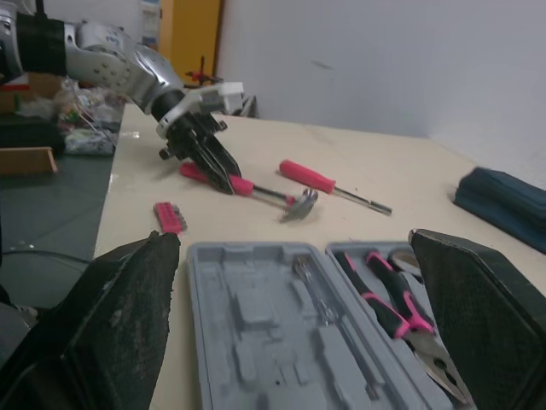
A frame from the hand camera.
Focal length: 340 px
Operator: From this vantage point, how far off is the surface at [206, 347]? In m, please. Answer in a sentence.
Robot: The camera is separated from the surface at [206, 347] by 0.204 metres.
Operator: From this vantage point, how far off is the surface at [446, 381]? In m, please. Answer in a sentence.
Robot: The camera is separated from the surface at [446, 381] by 0.214 metres.
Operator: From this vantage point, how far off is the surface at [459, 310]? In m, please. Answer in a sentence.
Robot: The camera is separated from the surface at [459, 310] by 0.077 metres.
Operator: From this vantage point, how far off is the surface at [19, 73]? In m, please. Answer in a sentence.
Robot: The camera is separated from the surface at [19, 73] by 0.342 metres.
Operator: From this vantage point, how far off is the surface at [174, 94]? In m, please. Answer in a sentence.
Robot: The camera is separated from the surface at [174, 94] by 0.403 metres.
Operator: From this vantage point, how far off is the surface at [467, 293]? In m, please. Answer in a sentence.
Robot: The camera is separated from the surface at [467, 293] by 0.073 metres.
